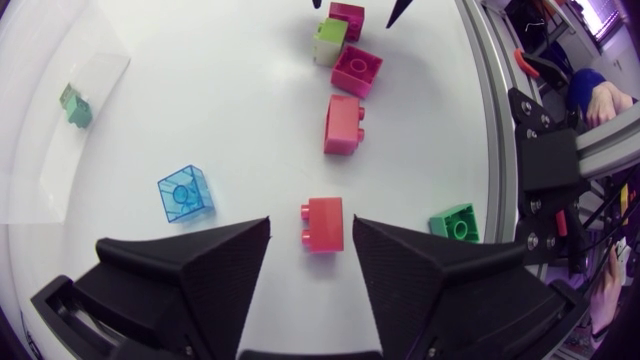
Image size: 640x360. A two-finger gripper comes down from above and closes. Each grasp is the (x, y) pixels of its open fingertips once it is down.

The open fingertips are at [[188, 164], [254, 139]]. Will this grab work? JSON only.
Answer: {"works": false, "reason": "finger_hits_object"}

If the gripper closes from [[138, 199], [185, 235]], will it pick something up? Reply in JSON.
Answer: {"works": false, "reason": "slips"}

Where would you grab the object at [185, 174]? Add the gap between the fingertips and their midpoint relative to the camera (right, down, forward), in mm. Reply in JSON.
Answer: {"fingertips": [[152, 203], [232, 170]], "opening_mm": 76, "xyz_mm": [-92, 19, 152]}

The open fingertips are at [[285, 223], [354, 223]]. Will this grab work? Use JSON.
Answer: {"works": true}

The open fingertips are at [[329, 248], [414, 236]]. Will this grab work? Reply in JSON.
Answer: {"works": false, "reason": "finger_hits_object"}

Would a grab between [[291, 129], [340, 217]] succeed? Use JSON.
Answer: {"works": false, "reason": "slips"}

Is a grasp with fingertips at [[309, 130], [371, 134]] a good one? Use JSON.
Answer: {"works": true}

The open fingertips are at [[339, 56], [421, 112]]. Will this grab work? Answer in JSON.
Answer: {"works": false, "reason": "finger_hits_object"}

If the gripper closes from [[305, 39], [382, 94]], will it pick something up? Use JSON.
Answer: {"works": true}

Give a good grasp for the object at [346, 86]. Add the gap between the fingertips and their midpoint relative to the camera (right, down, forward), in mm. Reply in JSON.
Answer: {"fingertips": [[307, 38], [383, 89]], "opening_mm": 83, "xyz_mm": [29, -87, 179]}

